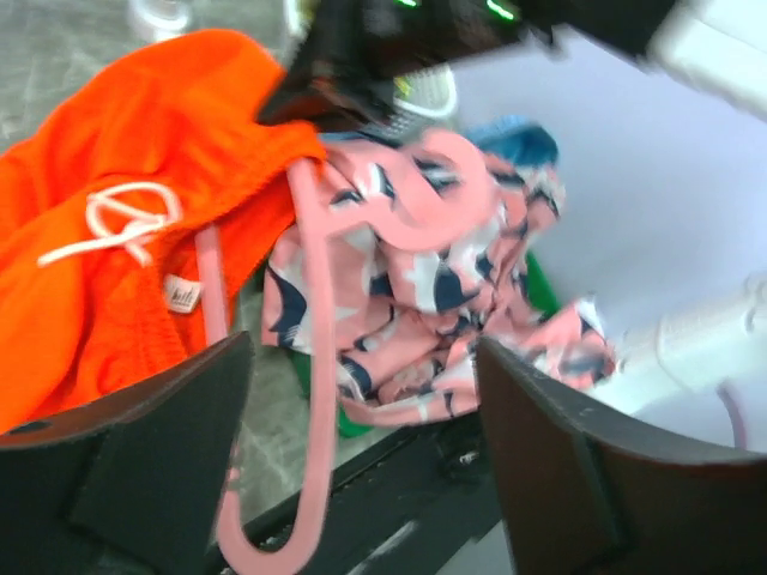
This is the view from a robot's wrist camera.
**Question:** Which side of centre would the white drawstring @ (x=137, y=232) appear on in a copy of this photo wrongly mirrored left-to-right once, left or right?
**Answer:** right

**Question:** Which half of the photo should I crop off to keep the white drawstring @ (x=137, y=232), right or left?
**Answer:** right

